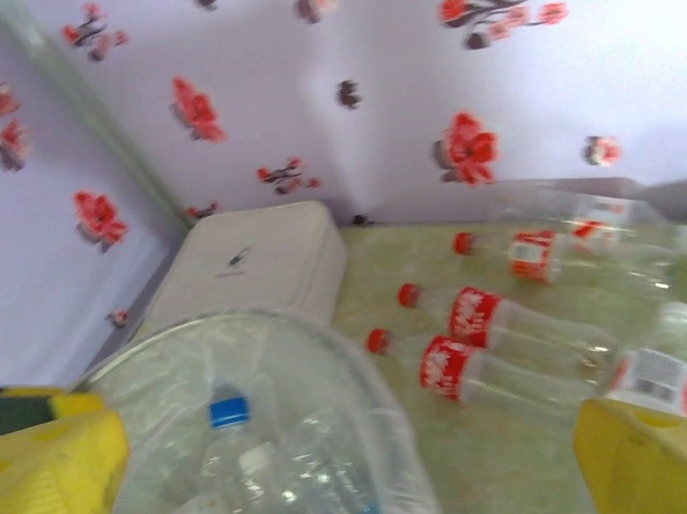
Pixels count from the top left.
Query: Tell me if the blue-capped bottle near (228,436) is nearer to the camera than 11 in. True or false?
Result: false
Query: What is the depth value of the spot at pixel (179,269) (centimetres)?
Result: Estimated at 69.0 cm.
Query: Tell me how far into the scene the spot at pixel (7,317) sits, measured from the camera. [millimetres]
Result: The camera is 683 mm from the spot at pixel (7,317).
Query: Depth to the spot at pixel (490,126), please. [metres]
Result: Its depth is about 0.557 m.
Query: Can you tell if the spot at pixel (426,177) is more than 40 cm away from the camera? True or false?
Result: true
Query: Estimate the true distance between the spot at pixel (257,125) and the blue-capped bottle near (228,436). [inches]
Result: It comes to 18.8 in.
